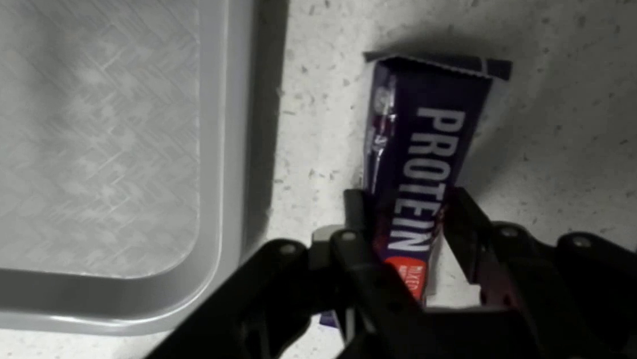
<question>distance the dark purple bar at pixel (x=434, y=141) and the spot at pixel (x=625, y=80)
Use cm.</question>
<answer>8.3 centimetres</answer>
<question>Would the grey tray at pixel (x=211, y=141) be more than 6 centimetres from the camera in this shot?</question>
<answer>Yes</answer>
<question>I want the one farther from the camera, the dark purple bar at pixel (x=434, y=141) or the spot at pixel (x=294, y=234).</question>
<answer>The spot at pixel (x=294, y=234)</answer>
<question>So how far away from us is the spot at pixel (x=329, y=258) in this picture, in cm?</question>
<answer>12.3 centimetres</answer>
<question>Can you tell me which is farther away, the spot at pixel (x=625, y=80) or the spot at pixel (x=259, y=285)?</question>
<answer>The spot at pixel (x=625, y=80)</answer>
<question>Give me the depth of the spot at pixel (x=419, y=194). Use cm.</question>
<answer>14.5 centimetres</answer>
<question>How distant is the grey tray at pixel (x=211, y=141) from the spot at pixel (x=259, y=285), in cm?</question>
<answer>6.9 centimetres</answer>
